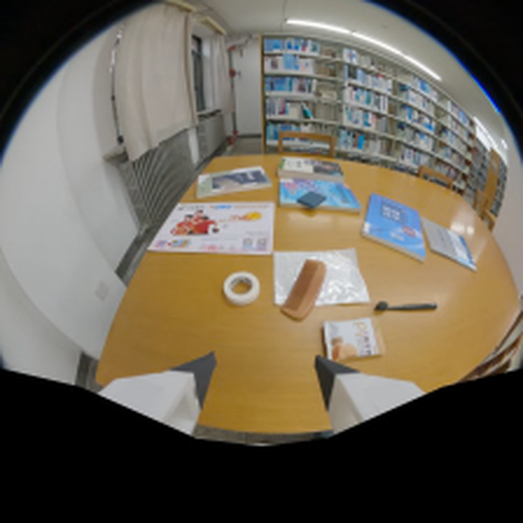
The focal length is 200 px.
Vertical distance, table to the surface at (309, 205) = 2.1 cm
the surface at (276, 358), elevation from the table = 0.0 cm
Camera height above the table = 31.8 cm
